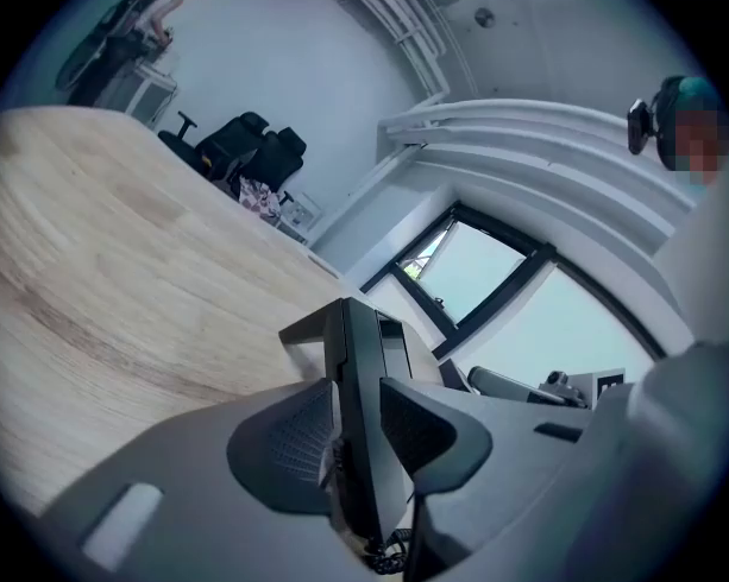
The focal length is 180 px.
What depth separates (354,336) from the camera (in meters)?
0.131

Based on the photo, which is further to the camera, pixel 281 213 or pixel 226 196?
pixel 281 213

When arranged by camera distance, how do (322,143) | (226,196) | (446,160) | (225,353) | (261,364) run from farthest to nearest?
(322,143)
(446,160)
(226,196)
(261,364)
(225,353)

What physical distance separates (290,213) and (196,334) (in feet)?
6.395

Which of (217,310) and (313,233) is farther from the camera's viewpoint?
(313,233)

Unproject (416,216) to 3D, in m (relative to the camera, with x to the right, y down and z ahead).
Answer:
(0.463, -0.659, 1.501)

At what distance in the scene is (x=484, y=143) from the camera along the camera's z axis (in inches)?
36.65

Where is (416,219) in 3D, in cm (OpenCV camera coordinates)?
(46.6, -64.3, 151.6)

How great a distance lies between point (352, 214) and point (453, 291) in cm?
149.5

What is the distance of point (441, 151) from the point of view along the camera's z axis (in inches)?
57.11

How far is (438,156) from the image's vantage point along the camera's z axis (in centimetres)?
154.6

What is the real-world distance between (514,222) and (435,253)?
0.779 metres

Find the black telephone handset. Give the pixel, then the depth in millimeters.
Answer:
(360, 347), 132 millimeters

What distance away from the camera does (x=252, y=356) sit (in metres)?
0.144

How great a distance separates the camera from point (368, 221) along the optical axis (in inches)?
72.25

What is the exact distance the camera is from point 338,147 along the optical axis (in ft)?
5.990

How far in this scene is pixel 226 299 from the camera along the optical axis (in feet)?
0.527

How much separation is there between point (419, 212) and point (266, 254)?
1495mm
